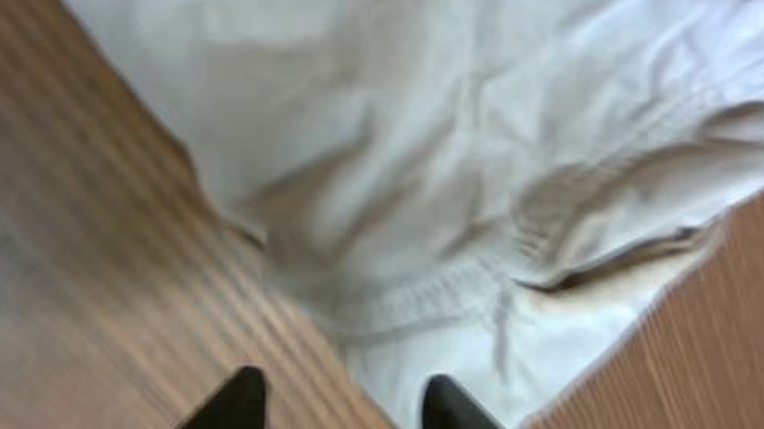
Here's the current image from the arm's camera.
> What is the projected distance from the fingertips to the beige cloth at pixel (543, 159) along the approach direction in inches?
3.6
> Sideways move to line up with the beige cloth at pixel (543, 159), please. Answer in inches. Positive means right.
2.6
